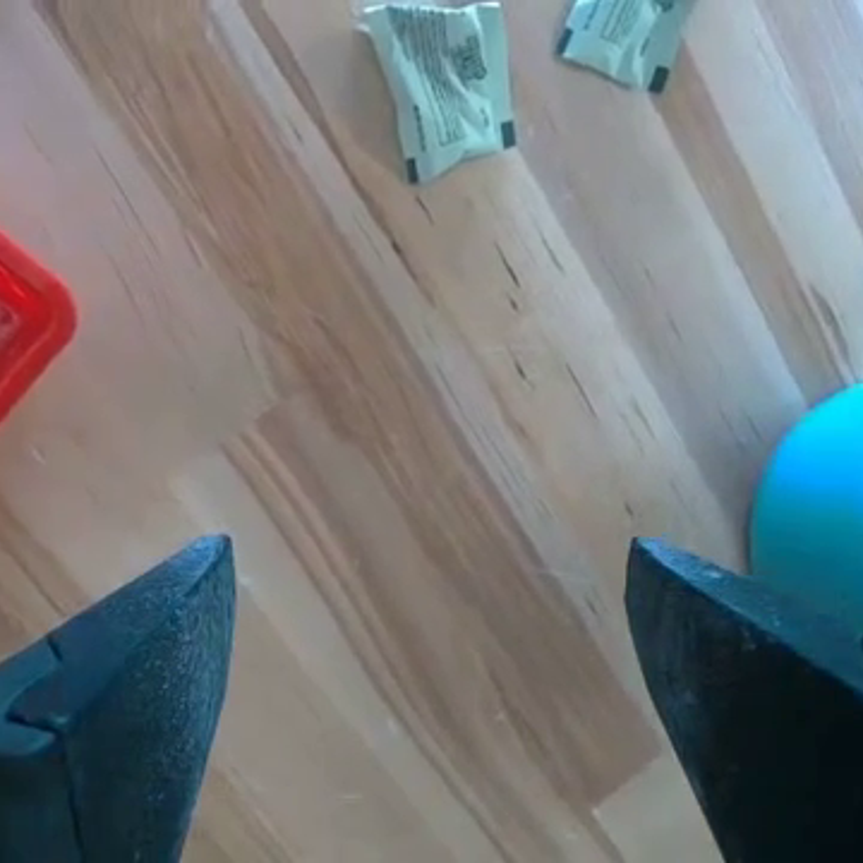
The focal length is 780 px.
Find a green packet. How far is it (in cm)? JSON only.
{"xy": [442, 51], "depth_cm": 20.0}
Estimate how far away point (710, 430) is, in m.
0.248
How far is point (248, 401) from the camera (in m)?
0.215
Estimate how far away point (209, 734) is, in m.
0.094
